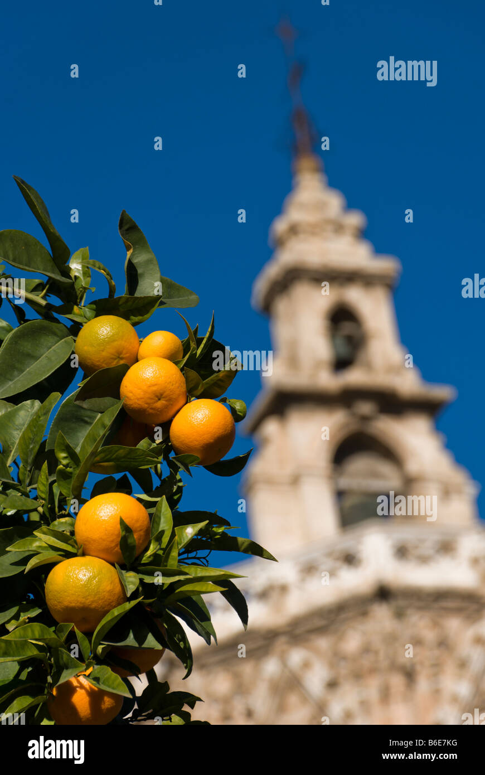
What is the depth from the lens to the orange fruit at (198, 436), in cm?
236.5
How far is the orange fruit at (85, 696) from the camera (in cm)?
208.0
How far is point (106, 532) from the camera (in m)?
2.111
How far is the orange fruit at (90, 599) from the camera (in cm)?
204.9
